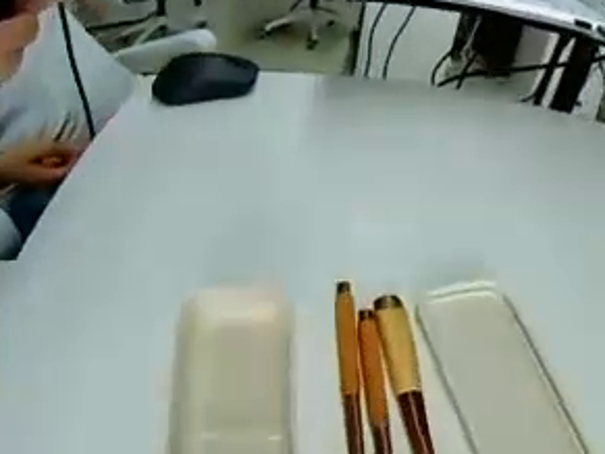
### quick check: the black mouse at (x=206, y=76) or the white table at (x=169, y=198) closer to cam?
the white table

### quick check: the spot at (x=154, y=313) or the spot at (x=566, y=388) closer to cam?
the spot at (x=566, y=388)

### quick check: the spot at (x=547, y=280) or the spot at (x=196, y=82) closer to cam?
the spot at (x=547, y=280)

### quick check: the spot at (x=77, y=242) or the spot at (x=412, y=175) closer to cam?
the spot at (x=77, y=242)

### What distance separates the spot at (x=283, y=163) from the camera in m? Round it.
~0.32 m

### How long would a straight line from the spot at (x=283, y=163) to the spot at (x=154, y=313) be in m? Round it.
~0.14 m

